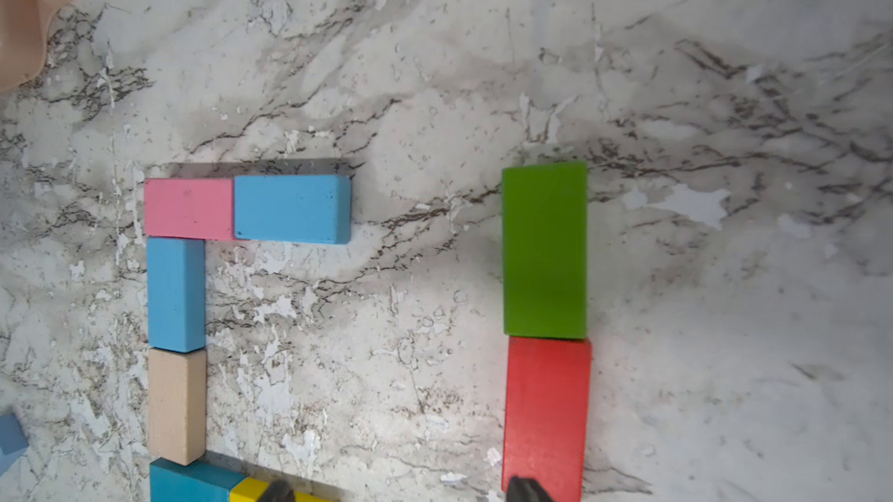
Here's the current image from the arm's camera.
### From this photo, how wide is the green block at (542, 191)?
2.9 cm.

